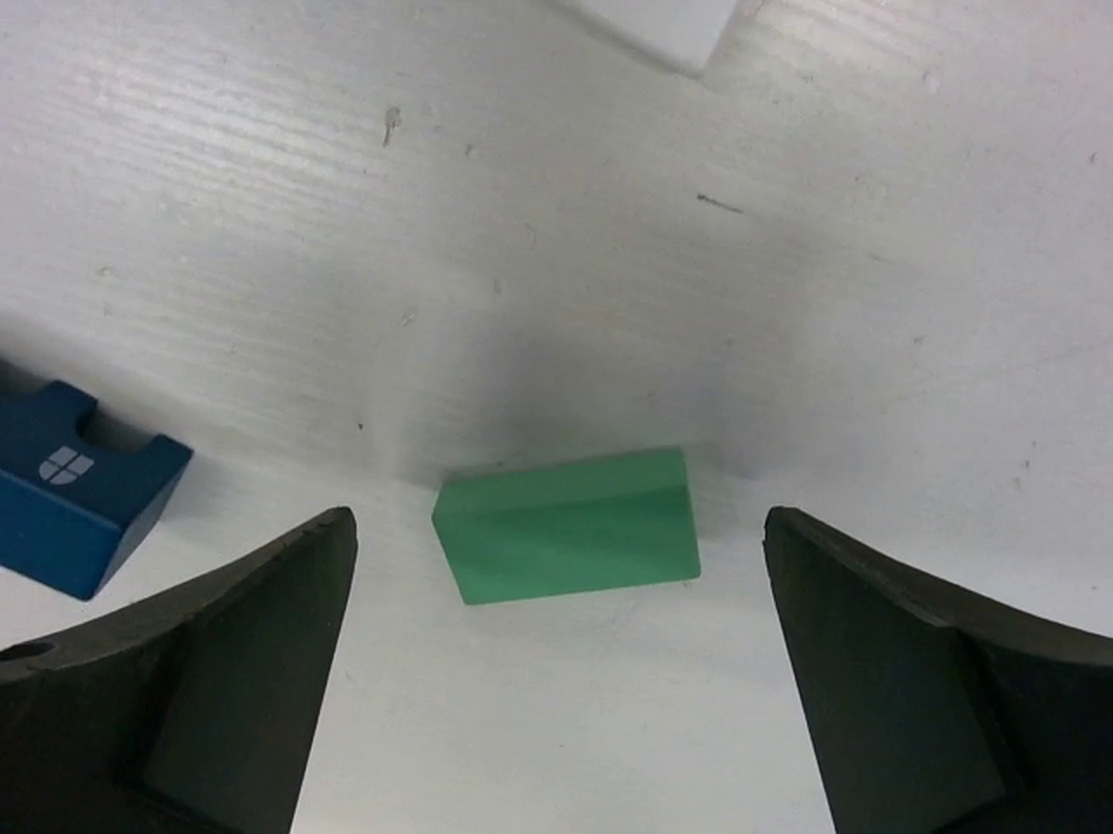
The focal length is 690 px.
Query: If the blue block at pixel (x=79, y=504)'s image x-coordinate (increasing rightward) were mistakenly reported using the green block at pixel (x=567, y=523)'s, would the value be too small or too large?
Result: too large
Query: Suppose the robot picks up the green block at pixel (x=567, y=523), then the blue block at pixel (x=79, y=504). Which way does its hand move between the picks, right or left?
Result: left
